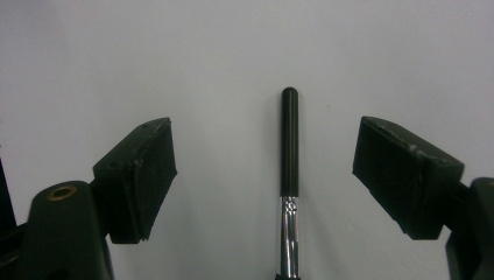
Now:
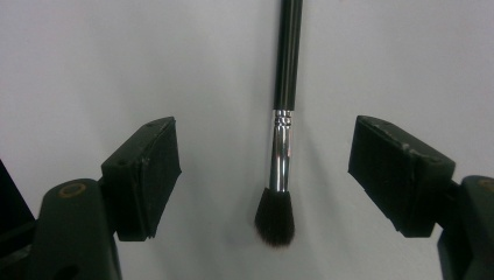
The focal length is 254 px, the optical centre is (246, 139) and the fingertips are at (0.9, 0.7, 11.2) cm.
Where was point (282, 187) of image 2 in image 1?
[293, 272]
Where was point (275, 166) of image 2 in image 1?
[285, 251]
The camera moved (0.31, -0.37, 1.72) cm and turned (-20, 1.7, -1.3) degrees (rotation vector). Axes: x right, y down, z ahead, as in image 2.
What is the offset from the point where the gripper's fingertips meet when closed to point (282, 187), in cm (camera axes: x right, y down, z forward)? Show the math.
Match in image 1: (293, 272)
Lens distortion: small, but the parallax is too slight for a reliable depth
Depth ≈ 14.4 cm
Right of the camera = (x − centre x) × depth / focal length = (282 − 246) × 14.4 / 254 = 2.0 cm
Down from the camera = (y − centre y) × depth / focal length = (187 − 139) × 14.4 / 254 = 2.7 cm
Offset = (right, down, depth) − fingertips = (2.0, 2.7, 14.4) − (0.9, 0.7, 11.2) = (1.1, 2.0, 3.2) cm
Between the fingers? no
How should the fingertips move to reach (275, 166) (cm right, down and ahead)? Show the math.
Match in image 1: (285, 251)
Lens distortion: small, but the parallax is too slight for a reliable depth
Depth ≈ 14.5 cm
Right of the camera = (x − centre x) × depth / focal length = (275 − 246) × 14.5 / 254 = 1.7 cm
Down from the camera = (y − centre y) × depth / focal length = (166 − 139) × 14.5 / 254 = 1.5 cm
Offset = (right, down, depth) − fingertips = (1.7, 1.5, 14.5) − (0.9, 0.7, 11.2) = (0.8, 0.8, 3.3) cm
Between the fingers? no
